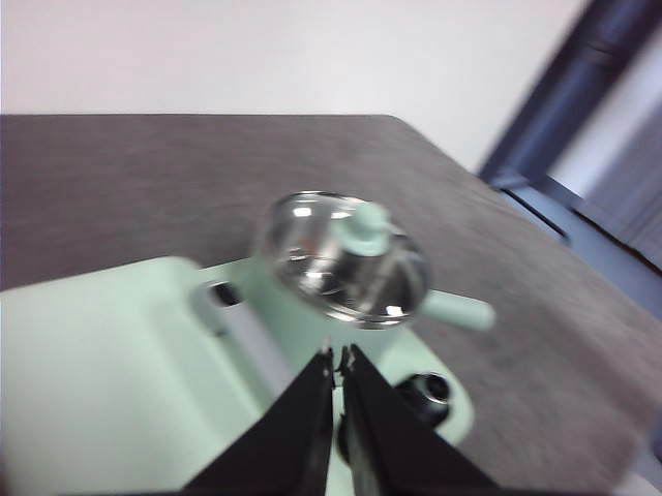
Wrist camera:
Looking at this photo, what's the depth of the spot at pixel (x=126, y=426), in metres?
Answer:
Around 0.285 metres.
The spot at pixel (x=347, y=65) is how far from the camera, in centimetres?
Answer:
93.5 centimetres, roughly.
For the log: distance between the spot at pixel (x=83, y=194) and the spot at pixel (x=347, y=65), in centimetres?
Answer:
58.3 centimetres
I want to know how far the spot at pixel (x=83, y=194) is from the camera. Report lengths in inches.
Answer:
That's 21.5 inches.
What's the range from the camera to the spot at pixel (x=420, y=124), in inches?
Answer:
Somewhere near 49.0 inches.
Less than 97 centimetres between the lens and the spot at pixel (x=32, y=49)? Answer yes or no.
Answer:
Yes
